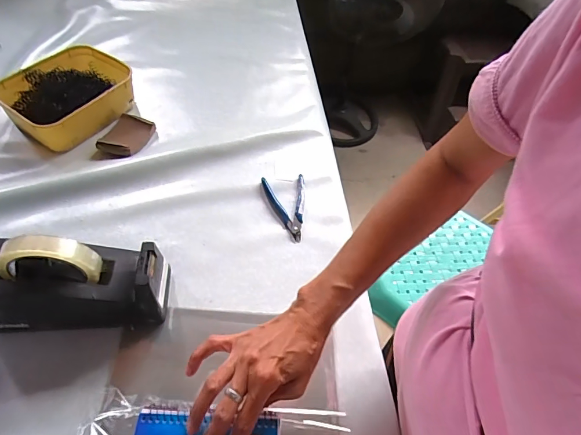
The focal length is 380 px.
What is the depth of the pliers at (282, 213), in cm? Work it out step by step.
Opposite edges: (296, 183), (299, 241)
True span parallel to the image plane ~ 9.2 cm
Span in pixels = sqrt((299 - 296)**2 + (241 - 183)**2) = 58 px
Distance from the camera = focal length * true span / span in pixels = 380 * 9.2 / 58 = 60.3 cm
